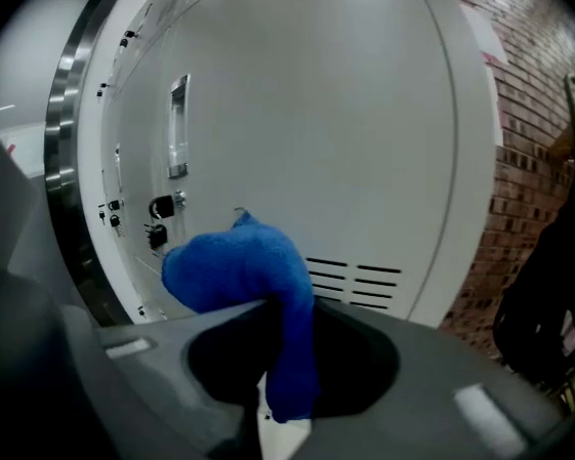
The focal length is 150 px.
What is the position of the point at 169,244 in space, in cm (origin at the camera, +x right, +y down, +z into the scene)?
(-17.9, 2.3, 20.5)

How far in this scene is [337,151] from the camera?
86 millimetres

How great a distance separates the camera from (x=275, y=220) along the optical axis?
4.78 inches

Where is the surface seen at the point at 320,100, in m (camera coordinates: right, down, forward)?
(0.020, -0.081, 0.078)

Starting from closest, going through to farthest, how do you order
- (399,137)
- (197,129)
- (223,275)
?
(399,137)
(223,275)
(197,129)

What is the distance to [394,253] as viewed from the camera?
0.096 m

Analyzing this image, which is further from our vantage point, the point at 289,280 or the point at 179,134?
the point at 179,134

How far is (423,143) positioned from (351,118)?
47mm

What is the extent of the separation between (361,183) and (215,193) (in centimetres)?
12.2

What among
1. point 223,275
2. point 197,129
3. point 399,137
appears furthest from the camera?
point 197,129

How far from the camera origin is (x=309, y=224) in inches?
4.40

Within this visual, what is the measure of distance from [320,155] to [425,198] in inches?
2.90

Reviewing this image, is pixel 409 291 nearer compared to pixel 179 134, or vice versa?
pixel 409 291

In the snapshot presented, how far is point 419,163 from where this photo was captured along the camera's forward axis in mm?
70

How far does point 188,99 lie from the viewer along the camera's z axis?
0.368 ft

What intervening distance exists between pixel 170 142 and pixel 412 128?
0.729 feet

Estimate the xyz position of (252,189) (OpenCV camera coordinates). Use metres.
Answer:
(-0.028, -0.032, 0.119)

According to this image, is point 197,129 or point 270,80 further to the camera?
point 197,129

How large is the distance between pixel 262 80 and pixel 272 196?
3.48 inches

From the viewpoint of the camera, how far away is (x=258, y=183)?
0.115 m

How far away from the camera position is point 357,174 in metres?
0.087

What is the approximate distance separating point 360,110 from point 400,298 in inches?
5.66

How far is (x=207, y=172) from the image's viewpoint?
13.1 centimetres
